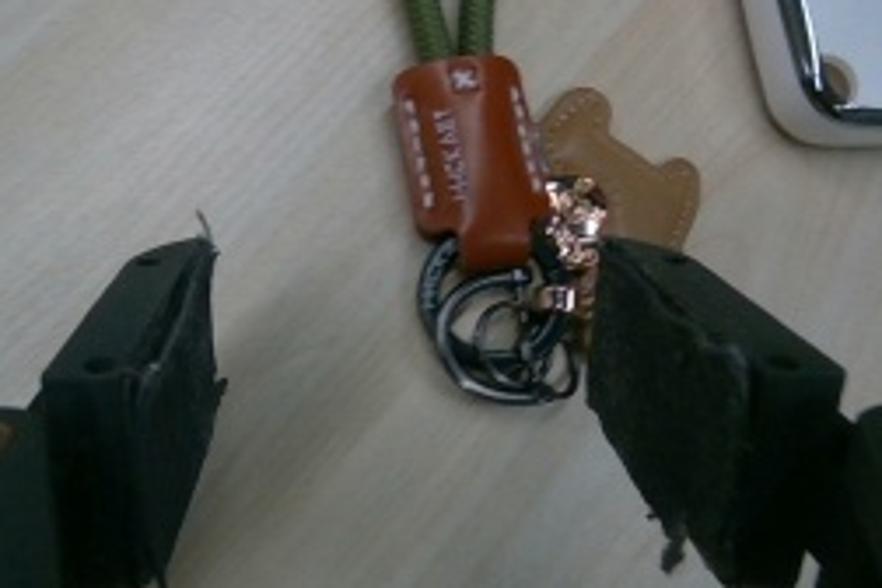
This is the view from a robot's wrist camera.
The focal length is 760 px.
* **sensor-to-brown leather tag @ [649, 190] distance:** 6.1 in
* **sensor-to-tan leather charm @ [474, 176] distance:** 5.5 in
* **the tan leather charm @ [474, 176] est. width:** 1.0 in
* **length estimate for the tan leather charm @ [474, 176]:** 1.6 in
